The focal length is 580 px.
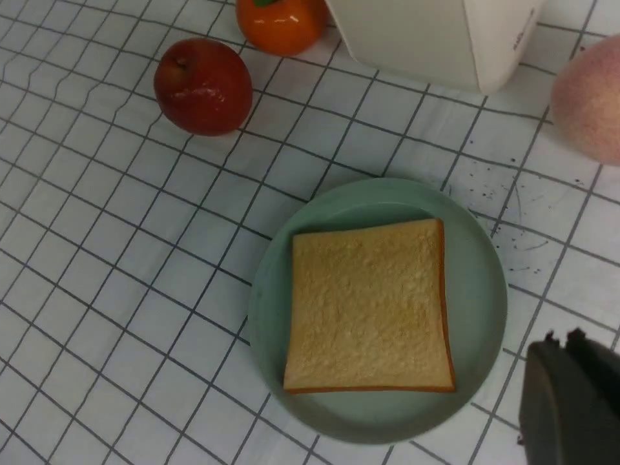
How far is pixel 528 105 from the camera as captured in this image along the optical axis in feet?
1.452

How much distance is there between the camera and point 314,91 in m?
0.535

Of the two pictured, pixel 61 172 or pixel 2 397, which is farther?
pixel 61 172

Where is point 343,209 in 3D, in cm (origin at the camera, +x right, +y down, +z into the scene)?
(2.7, -1.8, 46.3)

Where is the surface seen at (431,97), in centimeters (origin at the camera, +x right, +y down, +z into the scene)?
(10.0, -11.1, 48.1)

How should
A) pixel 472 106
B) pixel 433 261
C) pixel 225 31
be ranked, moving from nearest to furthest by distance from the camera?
pixel 433 261 → pixel 472 106 → pixel 225 31

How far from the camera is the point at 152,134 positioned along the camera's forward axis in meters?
0.601

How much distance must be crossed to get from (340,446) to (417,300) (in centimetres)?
12.1

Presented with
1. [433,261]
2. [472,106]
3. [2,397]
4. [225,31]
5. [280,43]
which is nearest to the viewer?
[433,261]

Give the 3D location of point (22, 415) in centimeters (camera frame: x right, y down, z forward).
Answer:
(-25.7, 16.4, 53.5)

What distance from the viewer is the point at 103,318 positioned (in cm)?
53.9

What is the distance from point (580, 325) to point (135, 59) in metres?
0.522

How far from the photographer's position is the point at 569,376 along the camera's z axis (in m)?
0.093

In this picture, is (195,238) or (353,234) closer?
(353,234)

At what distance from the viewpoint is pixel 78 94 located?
0.673 metres

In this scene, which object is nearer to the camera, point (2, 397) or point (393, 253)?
point (393, 253)

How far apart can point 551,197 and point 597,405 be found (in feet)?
1.158

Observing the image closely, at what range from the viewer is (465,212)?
1.348ft

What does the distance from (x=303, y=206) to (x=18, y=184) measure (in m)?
0.355

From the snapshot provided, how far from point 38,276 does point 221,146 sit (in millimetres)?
226

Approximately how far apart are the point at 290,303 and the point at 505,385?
16.4 centimetres

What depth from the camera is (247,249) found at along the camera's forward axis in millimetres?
503

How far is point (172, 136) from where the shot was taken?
0.588 metres
